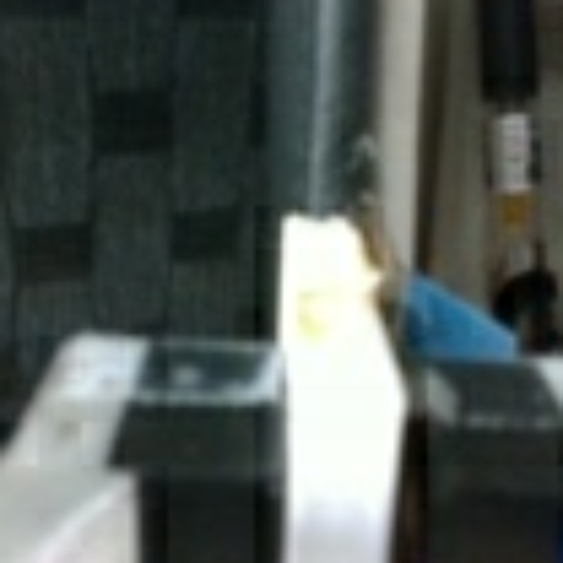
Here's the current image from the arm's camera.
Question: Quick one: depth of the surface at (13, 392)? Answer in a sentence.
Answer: The range from the camera to the surface at (13, 392) is 40.7 cm.

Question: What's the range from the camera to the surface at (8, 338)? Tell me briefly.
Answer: The surface at (8, 338) is at a depth of 39.3 cm.

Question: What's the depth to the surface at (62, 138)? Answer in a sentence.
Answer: Measured from the camera, the surface at (62, 138) is 36.1 cm away.

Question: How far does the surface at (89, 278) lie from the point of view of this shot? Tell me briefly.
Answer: The scene depth at the surface at (89, 278) is 39.6 cm.

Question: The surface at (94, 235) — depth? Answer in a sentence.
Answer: Looking through the camera, the surface at (94, 235) is about 38.7 cm away.

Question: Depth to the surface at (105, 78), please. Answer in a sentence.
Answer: Relative to the camera, the surface at (105, 78) sits at a depth of 35.8 cm.

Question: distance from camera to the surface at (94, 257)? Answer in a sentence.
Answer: The estimated depth of the surface at (94, 257) from the camera is 39.2 cm.

